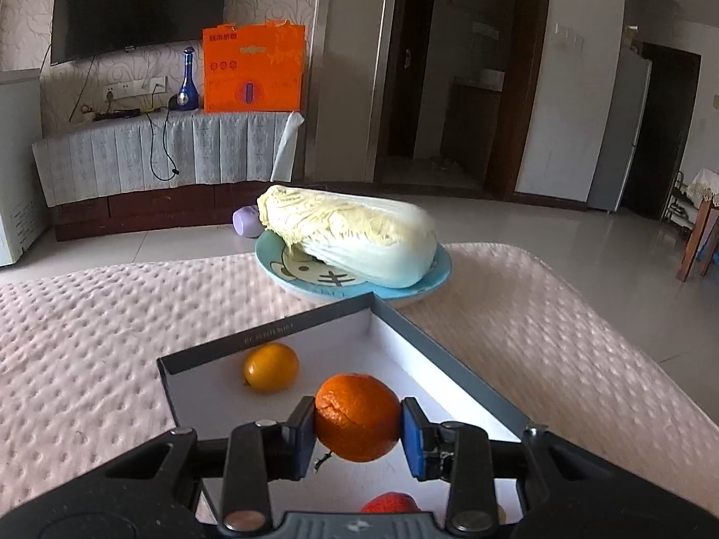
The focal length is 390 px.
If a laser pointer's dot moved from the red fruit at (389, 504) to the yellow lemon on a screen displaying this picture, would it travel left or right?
Left
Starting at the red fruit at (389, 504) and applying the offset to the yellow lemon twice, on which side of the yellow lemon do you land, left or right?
Left
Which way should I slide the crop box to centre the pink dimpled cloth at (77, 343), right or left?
Left
